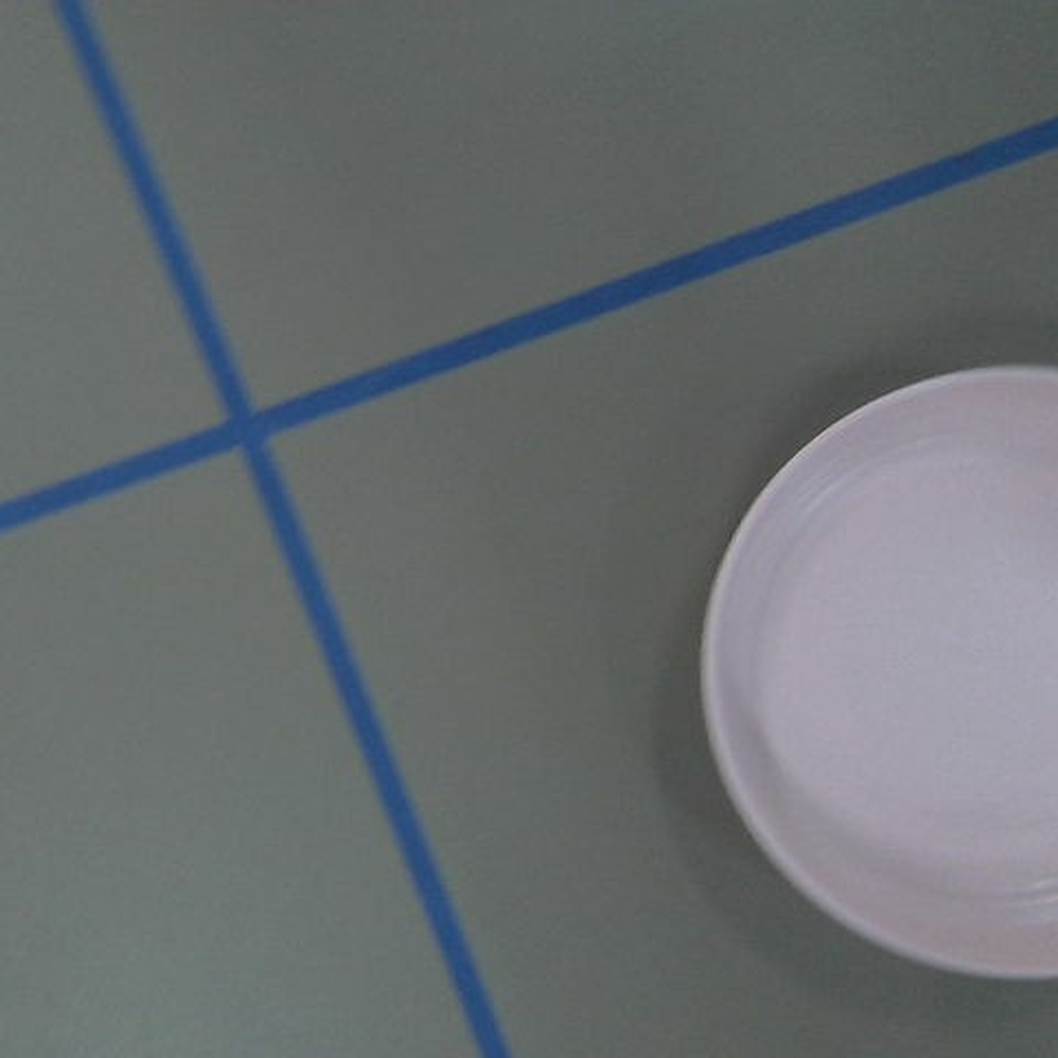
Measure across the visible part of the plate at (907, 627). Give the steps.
Physical size ≈ 18.1 cm
Edges: (907, 389), (907, 955)
Apparent size = 955 - 389 = 566 px
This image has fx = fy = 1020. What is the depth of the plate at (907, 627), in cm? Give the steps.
Depth = focal length · physical size / apparent size = 1020 · 18.1 / 566 = 32.6 cm
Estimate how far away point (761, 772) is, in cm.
33.9
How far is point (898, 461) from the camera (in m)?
0.34
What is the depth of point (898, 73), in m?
0.34
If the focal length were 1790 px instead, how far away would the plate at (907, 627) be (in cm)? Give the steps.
Depth = focal length · physical size / apparent size = 1790 · 18.1 / 566 = 57.2 cm
